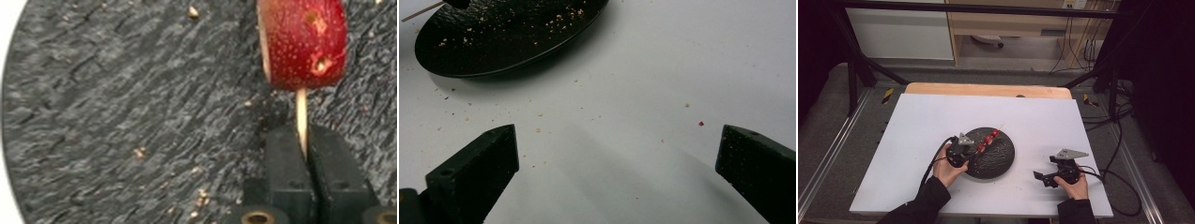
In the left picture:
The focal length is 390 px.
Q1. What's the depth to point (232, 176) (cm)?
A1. About 13.0 cm.

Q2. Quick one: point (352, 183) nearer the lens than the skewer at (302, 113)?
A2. Yes.

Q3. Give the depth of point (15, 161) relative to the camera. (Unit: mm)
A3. About 126 mm.

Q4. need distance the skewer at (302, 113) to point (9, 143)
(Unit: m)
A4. About 0.089 m.

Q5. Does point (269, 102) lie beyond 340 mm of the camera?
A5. No.

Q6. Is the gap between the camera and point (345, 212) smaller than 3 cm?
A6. No.

